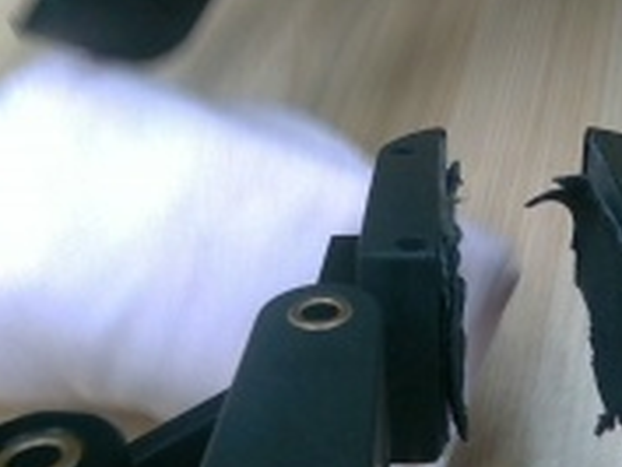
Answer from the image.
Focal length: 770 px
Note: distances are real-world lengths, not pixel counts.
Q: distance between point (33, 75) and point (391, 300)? ~81mm
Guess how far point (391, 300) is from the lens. ~75mm
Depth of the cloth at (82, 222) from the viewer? ~119mm
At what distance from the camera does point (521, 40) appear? ~174mm
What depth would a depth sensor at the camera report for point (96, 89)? ~128mm
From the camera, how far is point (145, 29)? ~127mm
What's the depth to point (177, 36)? ~131mm
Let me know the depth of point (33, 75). ~130mm
